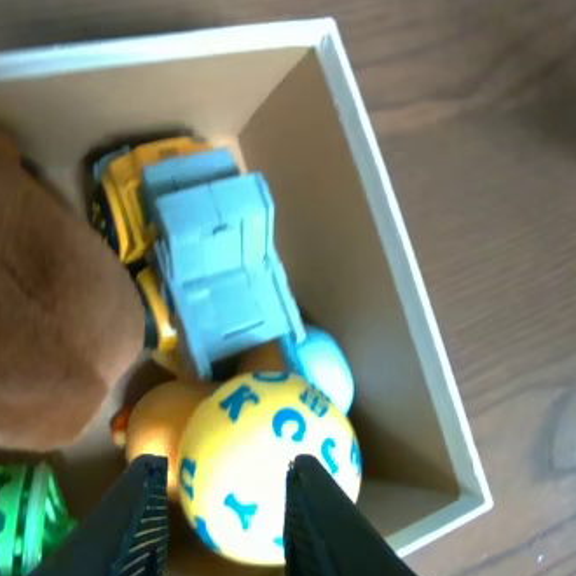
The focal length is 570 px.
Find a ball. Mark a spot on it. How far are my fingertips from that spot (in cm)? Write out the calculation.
Where the fingertips would meet: pixel (211, 486), depth ≈ 9.5 cm
Ball: pixel (269, 421), depth ≈ 17.5 cm
Forward = object depth - fingertip depth = 17.5 - 9.5 = 8.0 cm
Right of the fingertips ≈ 1.7 cm
Down from the fingertips ≈ 0.8 cm
Total distance = √(forward² + right² + down²) = √(8.0² + 1.7² + 0.8²) = 8.2 cm
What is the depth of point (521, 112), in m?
0.376
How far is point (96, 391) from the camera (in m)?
0.179
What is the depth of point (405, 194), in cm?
33.5
